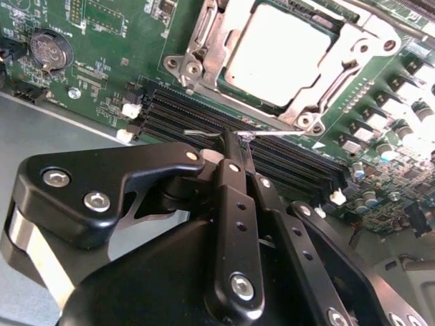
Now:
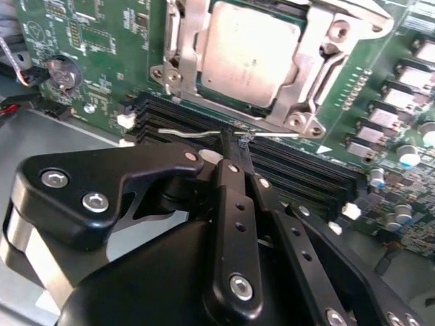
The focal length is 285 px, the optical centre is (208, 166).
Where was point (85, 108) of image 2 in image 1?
[70, 93]
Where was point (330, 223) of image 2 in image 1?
[315, 209]
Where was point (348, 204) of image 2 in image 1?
[336, 192]
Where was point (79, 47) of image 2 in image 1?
[78, 24]
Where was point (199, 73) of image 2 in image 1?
[224, 68]
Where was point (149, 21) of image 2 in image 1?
[176, 8]
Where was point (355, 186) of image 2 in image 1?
[343, 177]
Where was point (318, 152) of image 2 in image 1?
[313, 147]
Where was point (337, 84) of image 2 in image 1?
[346, 90]
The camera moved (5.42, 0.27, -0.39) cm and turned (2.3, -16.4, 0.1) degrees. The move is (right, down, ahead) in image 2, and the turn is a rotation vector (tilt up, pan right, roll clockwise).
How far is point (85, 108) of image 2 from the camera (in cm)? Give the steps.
In image 1: (70, 93)
Lens distortion: small
With the camera's turn undone = (70, 93) rotated by (-2.3, 16.4, -0.1) degrees = (161, 111)
Shift in x = 161 − 85 = 76 px
Pixels from centre = 161 − 208 = -47 px
Depth = (focal length × move right − pixels from centre × move ahead) ÷ shift = (285 × 5.42 − (-47) × (-0.39)) ÷ 76 = (1544.7 − 18.33) ÷ 76 = 1526.37 ÷ 76 = 20.1 cm
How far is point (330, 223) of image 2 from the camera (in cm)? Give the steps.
In image 1: (315, 209)
Lens distortion: small
With the camera's turn undone = (315, 209) rotated by (-2.3, 16.4, -0.1) degrees = (424, 229)
Shift in x = 424 − 330 = 94 px
Pixels from centre = 424 − 208 = 216 px
Depth = (focal length × move right − pixels from centre × move ahead) ÷ shift = (285 × 5.42 − 216 × (-0.39)) ÷ 94 = (1544.7 − (-84.24)) ÷ 94 = 1628.94 ÷ 94 = 17.3 cm
